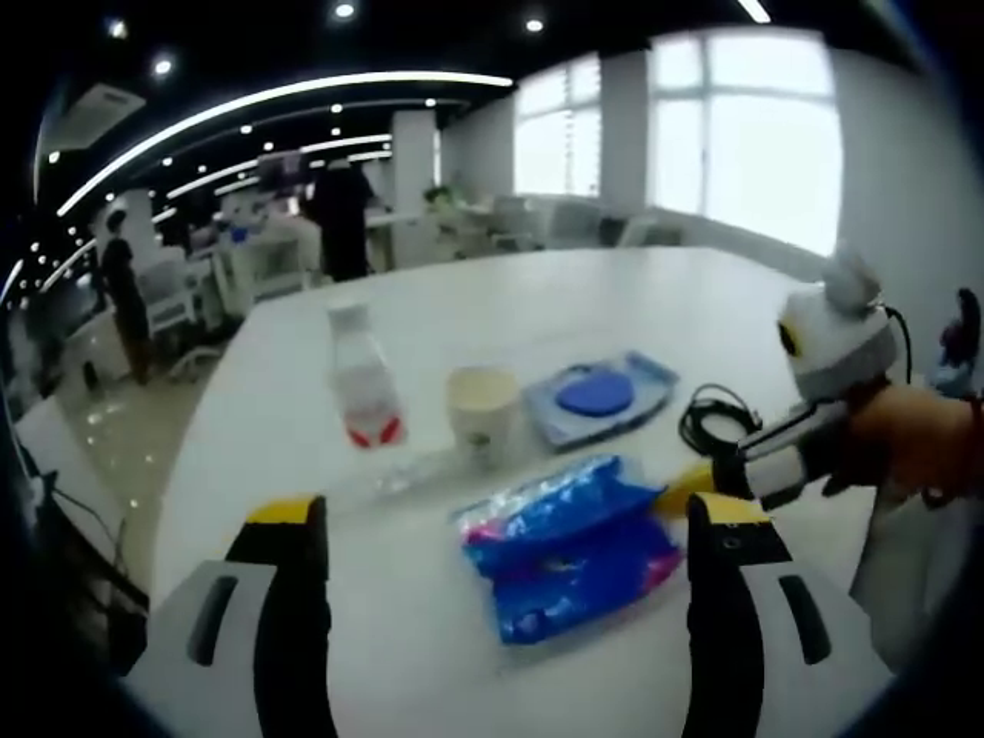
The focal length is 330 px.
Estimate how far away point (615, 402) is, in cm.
36.7
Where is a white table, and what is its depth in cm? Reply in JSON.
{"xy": [508, 317], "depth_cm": 62.0}
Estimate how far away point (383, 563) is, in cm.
20.5
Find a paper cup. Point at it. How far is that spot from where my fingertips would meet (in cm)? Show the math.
Where the fingertips would meet: pixel (498, 486), depth: about 12.4 cm
Paper cup: pixel (485, 417), depth: about 26.1 cm
Ahead = object depth - fingertip depth = 26.1 - 12.4 = 13.7 cm
Right of the fingertips: about -1.3 cm
Down from the fingertips: about -0.5 cm
Distance = sqrt(ahead^2 + right^2 + down^2) = sqrt(13.7^2 + (-1.3)^2 + (-0.5)^2) = 13.8 cm
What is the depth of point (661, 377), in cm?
39.9
